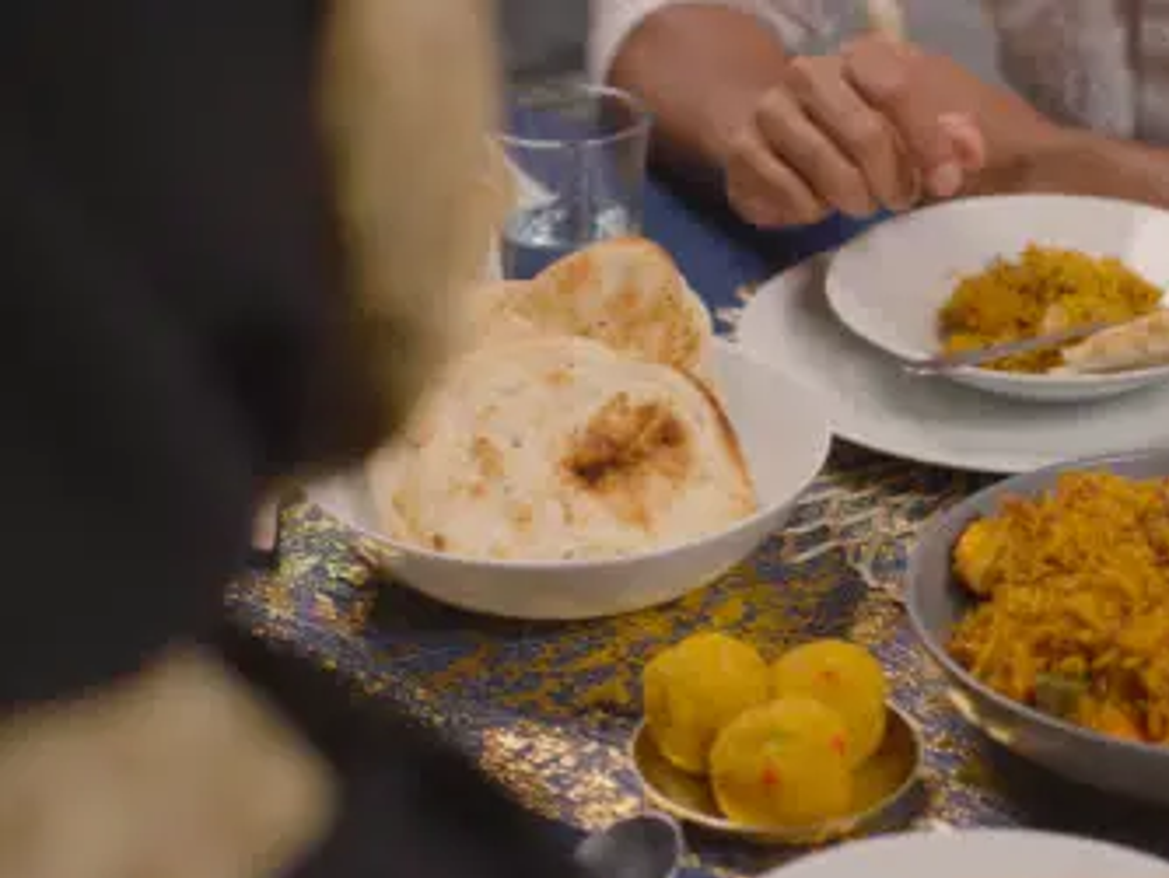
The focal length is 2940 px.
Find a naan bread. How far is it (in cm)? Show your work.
Location: (561, 456)
Edge pixels: (372, 466), (736, 452)
Apparent size = sqrt((736 - 372)^2 + (466 - 452)^2) = 364 px
True size ≈ 16.1 cm
Depth = focal length * true size / apparent size = 2940 * 16.1 / 364 = 130.0 cm
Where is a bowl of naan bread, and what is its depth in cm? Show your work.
Location: (586, 449)
Edge pixels: (334, 515), (799, 386)
Apparent size = sqrt((799 - 334)^2 + (515 - 386)^2) = 483 px
True size ≈ 21.5 cm
Depth = focal length * true size / apparent size = 2940 * 21.5 / 483 = 130.9 cm
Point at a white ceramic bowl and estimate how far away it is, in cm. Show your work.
Location: (624, 578)
Edge pixels: (397, 578), (827, 449)
Apparent size = sqrt((827 - 397)^2 + (578 - 449)^2) = 449 px
True size ≈ 19.6 cm
Depth = focal length * true size / apparent size = 2940 * 19.6 / 449 = 128.3 cm
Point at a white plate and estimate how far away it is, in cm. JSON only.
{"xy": [1041, 428], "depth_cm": 149.6}
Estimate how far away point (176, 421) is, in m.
0.685
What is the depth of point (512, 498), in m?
1.284
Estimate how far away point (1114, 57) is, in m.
2.028
